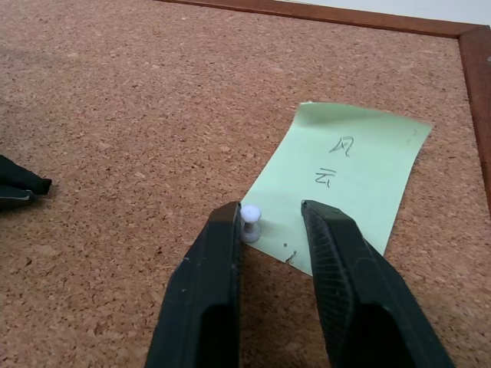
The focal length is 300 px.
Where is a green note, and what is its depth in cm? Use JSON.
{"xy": [343, 156], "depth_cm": 12.2}
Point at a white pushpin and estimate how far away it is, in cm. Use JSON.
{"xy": [249, 212], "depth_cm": 9.3}
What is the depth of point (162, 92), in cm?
15.2
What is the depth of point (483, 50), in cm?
16.6
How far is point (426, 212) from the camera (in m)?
0.107
